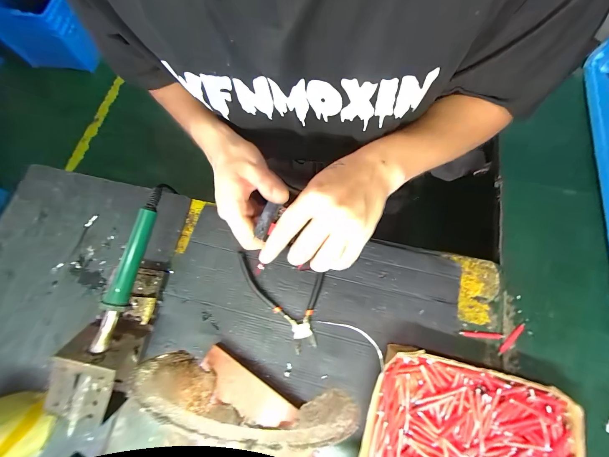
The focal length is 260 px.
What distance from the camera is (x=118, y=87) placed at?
1.36 m

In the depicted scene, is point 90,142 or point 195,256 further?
point 90,142

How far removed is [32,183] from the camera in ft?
1.32

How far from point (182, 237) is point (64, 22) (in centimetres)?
141.8

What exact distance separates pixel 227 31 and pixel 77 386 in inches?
15.37

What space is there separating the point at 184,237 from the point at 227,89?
0.801ft

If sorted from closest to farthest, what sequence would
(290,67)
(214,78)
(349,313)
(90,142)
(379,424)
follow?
(290,67)
(214,78)
(379,424)
(349,313)
(90,142)

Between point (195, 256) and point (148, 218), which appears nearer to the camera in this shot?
point (148, 218)

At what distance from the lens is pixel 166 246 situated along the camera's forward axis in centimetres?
40.1

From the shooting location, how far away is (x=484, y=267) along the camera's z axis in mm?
387

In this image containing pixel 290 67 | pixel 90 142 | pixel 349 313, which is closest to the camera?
pixel 290 67

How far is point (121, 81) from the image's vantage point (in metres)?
1.37

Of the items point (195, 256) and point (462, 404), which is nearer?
point (462, 404)

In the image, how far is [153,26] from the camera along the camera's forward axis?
211mm

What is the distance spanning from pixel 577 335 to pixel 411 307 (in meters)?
0.23

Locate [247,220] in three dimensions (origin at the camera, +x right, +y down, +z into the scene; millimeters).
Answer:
(-59, -8, 267)

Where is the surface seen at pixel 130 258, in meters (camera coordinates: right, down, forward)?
(-0.213, 0.037, 0.318)

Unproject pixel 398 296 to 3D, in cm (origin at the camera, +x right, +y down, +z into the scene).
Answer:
(13.6, 9.9, 37.7)

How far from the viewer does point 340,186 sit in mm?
243

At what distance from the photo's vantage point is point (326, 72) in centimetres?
21.8

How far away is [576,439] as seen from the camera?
0.30m

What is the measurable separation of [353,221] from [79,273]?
1.361 ft

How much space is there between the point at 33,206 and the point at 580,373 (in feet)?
2.70
